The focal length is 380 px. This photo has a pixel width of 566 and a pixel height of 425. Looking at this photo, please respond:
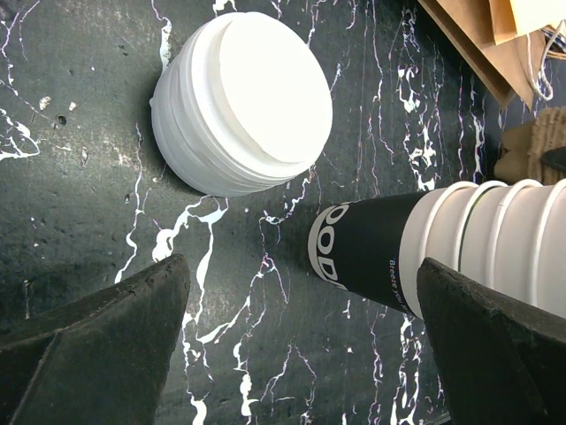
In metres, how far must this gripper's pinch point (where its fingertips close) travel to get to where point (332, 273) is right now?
0.120

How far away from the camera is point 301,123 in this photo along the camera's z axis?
0.200m

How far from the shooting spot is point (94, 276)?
0.671 feet

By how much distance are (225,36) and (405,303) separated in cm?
16.5

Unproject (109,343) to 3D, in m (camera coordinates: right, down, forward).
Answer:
(-0.041, 0.031, 0.092)

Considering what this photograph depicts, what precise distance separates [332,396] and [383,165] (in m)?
0.197

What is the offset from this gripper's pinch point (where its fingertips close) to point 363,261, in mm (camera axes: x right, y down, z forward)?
(41, 11, 81)

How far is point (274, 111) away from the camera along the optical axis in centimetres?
18.8

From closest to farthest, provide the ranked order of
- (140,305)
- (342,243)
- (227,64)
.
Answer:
(140,305) → (227,64) → (342,243)

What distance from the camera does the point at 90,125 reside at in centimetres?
20.2

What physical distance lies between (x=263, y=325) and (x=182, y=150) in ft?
0.435

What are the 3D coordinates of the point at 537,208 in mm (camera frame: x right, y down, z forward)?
(110, -2, 157)

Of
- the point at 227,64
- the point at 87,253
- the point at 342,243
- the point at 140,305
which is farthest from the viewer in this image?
the point at 342,243

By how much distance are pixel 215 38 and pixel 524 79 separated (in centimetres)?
36.2

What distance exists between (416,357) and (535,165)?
0.232 metres

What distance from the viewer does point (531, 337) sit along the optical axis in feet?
0.230

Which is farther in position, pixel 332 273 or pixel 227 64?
pixel 332 273

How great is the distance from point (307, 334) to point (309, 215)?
89 millimetres

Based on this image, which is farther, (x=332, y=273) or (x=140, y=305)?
(x=332, y=273)

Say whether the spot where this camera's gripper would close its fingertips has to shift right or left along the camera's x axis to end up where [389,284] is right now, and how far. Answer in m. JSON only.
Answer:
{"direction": "right", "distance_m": 0.053}

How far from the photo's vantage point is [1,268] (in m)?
0.183

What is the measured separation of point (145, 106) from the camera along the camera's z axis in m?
0.217

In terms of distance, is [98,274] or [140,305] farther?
[98,274]

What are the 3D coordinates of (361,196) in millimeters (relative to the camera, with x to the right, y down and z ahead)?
(66, -13, 317)

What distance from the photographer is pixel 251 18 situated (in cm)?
18.8

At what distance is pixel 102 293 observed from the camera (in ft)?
0.345

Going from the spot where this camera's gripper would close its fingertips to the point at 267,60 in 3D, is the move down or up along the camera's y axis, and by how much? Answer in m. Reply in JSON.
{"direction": "up", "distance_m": 0.094}
